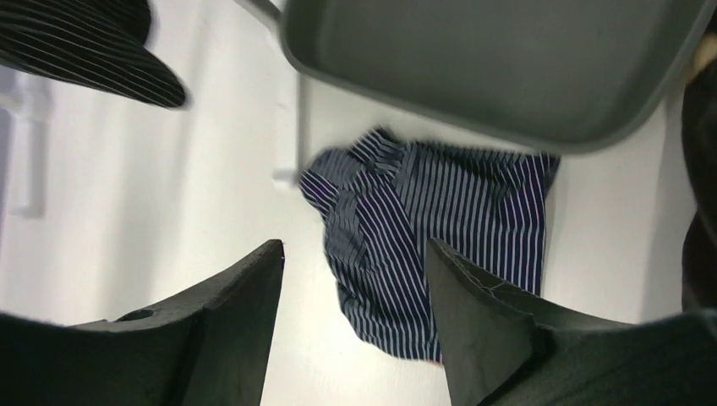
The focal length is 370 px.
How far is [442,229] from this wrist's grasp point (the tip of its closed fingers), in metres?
0.217

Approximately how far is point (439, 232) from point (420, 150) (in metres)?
0.084

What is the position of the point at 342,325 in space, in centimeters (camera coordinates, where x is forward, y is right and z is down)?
(41.2, -1.7, 13.6)

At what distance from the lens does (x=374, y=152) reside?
388 mm

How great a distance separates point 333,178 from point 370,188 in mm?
45

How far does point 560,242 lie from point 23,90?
78.2cm

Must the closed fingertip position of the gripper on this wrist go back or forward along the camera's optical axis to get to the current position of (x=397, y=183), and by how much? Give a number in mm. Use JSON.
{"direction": "forward", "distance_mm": 214}

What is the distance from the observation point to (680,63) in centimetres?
26.6

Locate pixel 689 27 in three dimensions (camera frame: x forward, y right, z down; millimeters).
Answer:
(268, 245, -130)

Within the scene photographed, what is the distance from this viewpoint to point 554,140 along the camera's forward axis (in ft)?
1.067

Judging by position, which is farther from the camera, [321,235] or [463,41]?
[321,235]

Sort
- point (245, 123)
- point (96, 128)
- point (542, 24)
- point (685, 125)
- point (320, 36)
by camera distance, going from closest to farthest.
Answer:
point (685, 125)
point (542, 24)
point (320, 36)
point (245, 123)
point (96, 128)

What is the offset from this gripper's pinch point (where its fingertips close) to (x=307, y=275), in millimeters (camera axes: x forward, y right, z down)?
(279, -56, 66)

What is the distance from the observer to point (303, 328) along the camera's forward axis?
42.7cm

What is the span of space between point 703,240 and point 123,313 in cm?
66.3

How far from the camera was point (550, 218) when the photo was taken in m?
0.345

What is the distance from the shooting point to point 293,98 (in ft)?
1.374

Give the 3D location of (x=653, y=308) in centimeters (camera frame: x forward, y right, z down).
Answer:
(31.6, 25.9, 9.1)

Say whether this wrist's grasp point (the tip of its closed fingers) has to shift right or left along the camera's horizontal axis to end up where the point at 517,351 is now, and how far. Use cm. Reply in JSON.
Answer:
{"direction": "right", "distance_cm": 3.0}

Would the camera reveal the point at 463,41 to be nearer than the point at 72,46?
No

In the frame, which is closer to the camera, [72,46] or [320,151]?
[72,46]

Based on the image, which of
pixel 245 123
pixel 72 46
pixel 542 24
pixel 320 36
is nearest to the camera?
pixel 72 46

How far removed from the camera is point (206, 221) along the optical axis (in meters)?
0.480

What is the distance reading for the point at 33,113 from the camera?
0.576 m

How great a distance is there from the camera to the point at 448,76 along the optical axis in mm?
377

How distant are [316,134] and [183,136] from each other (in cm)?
20.2

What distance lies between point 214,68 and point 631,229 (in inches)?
19.88
